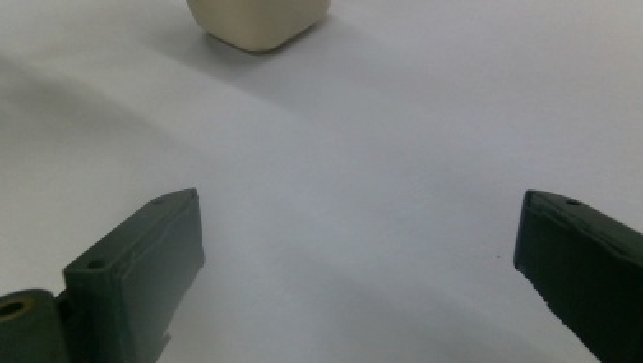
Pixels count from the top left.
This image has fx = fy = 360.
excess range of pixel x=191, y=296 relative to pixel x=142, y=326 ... 72 millimetres.
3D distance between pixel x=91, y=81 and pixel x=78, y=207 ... 111 millimetres.
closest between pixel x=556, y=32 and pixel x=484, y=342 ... Pixel x=484, y=342.
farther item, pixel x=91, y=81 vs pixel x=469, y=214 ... Pixel x=91, y=81.
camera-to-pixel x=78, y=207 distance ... 171 millimetres.
